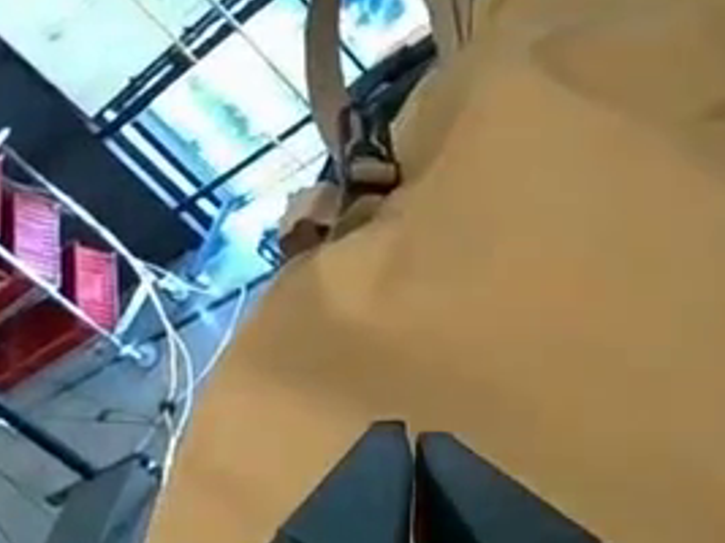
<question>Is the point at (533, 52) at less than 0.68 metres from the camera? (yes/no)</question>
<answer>Yes.</answer>
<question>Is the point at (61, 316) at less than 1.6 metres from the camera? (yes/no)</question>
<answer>No.</answer>
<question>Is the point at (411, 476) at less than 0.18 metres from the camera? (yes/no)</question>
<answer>Yes.</answer>
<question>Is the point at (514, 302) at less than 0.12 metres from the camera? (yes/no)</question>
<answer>No.</answer>
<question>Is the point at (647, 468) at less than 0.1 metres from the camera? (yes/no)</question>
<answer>No.</answer>
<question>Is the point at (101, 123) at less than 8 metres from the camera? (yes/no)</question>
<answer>Yes.</answer>
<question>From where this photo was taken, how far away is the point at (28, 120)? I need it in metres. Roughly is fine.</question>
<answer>~3.66 metres.</answer>
